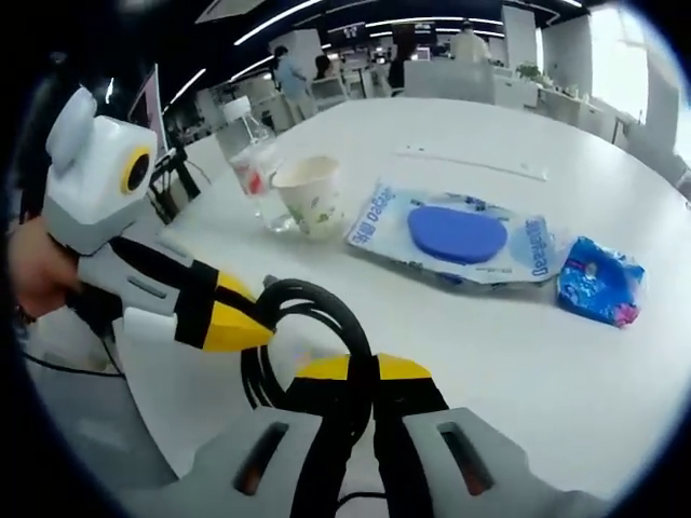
Q1. Any idea how wide the cup at (306, 183) is?
A1. 6cm

Q2. dist the cup at (306, 183) to the bottle at (248, 142)?
A2. 9cm

